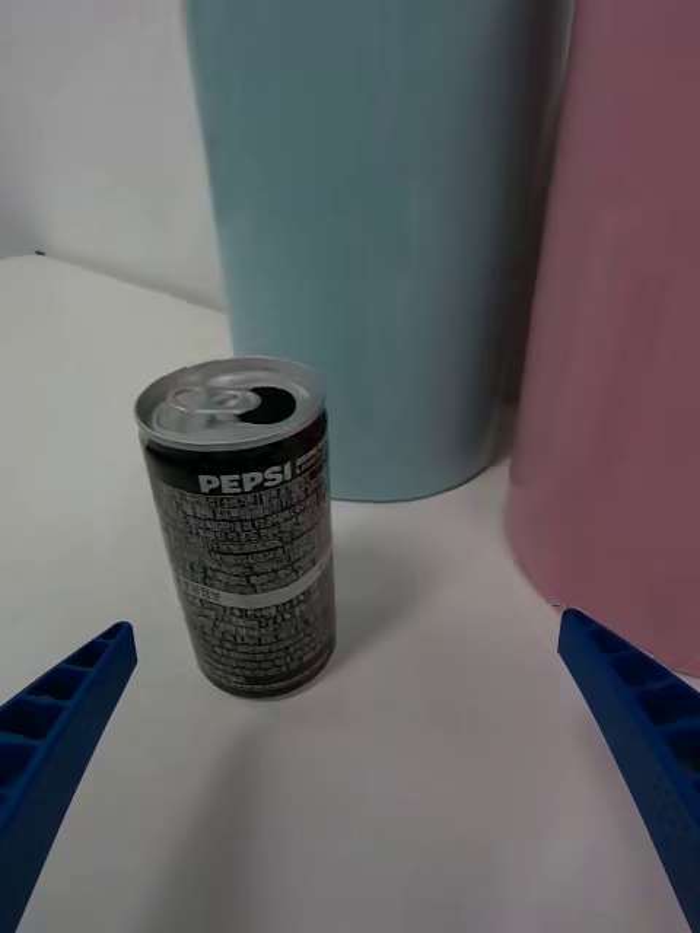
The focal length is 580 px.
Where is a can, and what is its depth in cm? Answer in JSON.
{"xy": [251, 547], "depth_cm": 15.6}
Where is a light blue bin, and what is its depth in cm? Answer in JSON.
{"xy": [366, 232], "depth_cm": 21.3}
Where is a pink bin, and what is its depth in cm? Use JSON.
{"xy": [627, 292], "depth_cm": 15.7}
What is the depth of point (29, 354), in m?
0.45
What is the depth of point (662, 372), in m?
0.16
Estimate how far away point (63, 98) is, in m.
0.55
